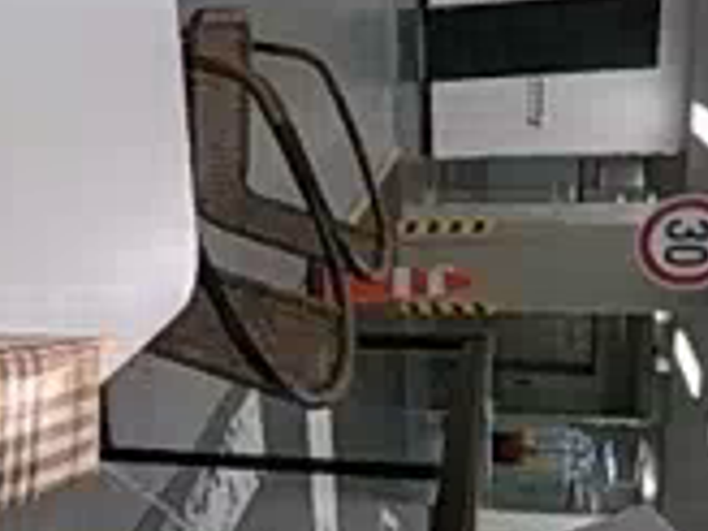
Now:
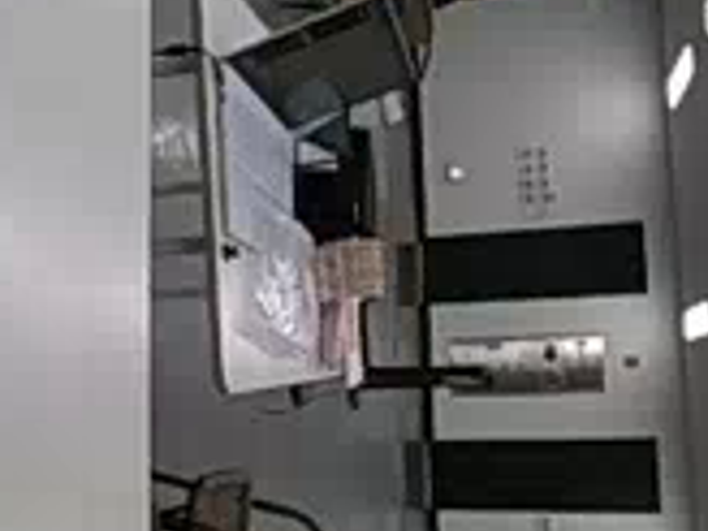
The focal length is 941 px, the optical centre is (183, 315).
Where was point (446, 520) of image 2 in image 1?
[439, 90]
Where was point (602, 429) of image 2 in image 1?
out of view
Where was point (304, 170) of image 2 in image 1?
out of view
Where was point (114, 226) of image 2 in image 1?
out of view
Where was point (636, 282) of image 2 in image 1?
out of view
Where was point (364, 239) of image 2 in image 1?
out of view
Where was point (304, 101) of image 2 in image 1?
out of view
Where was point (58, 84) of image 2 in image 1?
out of view
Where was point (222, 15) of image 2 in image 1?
out of view
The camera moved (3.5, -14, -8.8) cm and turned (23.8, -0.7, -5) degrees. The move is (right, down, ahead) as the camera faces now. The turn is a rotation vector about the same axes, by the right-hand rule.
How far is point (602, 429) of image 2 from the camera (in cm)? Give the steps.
Same point in image 1: out of view, so can't triangulate
Depth by eye ≈ 877.5 cm
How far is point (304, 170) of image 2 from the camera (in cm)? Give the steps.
Same point in image 1: out of view, so can't triangulate
Depth by eye ≈ 162.6 cm
